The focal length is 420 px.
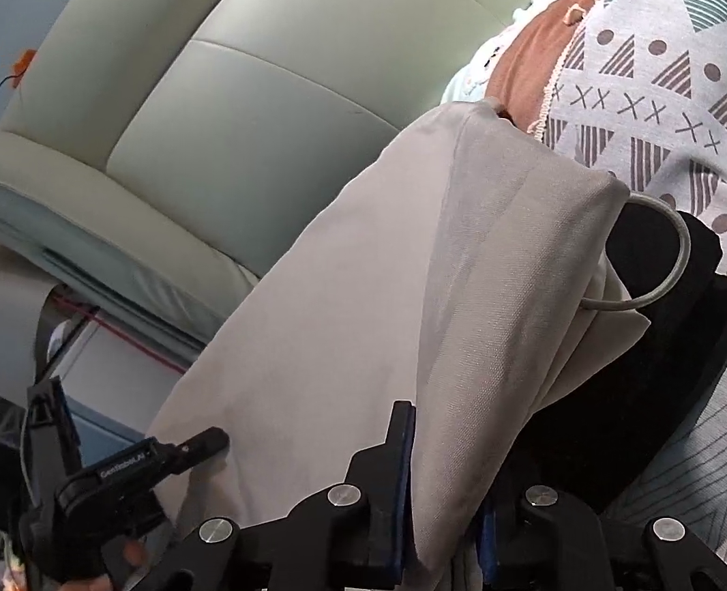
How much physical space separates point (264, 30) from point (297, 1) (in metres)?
0.058

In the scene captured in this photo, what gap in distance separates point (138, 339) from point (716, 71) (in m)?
0.653

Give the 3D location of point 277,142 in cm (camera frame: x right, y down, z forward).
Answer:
(-10.8, -18.3, 47.9)

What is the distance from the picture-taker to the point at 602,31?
0.250 metres

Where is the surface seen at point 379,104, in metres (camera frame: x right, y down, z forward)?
(0.013, -0.235, 0.483)

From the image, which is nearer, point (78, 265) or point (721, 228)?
point (721, 228)

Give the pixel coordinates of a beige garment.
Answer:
[361, 316]

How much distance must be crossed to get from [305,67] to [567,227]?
0.476 m

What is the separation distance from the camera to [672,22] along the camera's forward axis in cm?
20.7

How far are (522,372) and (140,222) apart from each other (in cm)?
47.6

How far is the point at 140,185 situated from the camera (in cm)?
47.8

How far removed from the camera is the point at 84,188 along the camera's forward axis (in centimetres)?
41.0

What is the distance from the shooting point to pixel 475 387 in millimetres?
82

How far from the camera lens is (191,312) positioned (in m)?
0.496

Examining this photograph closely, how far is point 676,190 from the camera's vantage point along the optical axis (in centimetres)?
21.6

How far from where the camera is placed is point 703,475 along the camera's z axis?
0.135 m

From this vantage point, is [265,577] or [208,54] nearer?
[265,577]

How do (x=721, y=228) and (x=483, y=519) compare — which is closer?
(x=483, y=519)
